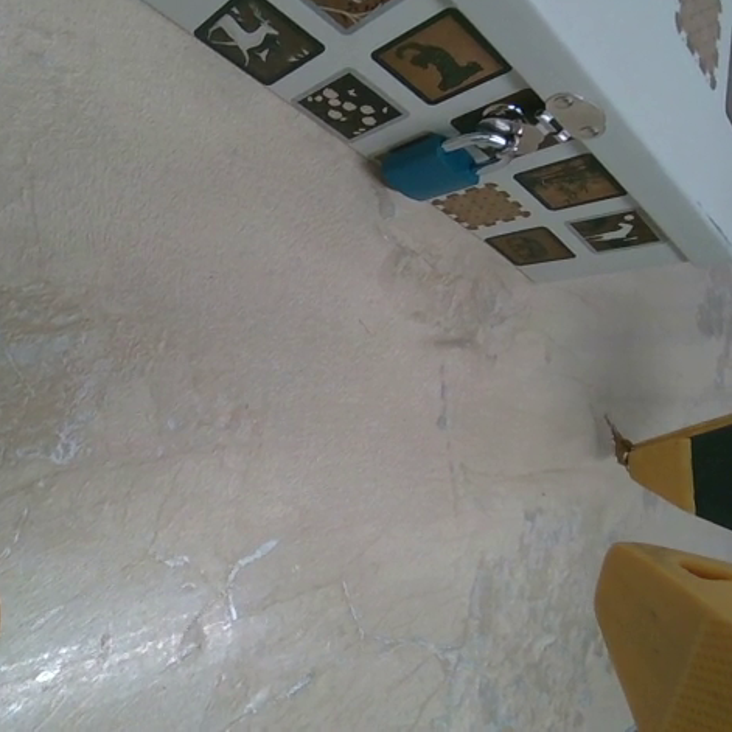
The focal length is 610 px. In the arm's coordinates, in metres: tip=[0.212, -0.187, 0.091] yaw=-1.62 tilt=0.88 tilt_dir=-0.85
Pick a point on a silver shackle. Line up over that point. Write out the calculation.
Silver shackle: pixel (498, 134)
Going straight down, the gripper lands at: (90, 516)
Error right in the picture ≈ 0.101 m
Error up in the picture ≈ 0.111 m
Picture right, in the arm's axes = (cos(yaw), sin(yaw)) = (cos(-1.62), sin(-1.62)) = (-0.049, -0.999)
Picture up, in the arm's axes = (-sin(yaw), cos(yaw)) = (0.999, -0.049)
Move = error right · picture right + error up · picture up = 0.101 · (-0.049, -0.999) + 0.111 · (0.999, -0.049) = (0.106, -0.106) m
Target = tip + move = (0.212, -0.187) + (0.106, -0.106) = (0.318, -0.293) m
Length of the move = √(0.106² + (-0.106)²) = 0.150 m
Lined up before moving (within 0.02 m)? 0.150 ≥ 0.02, so no
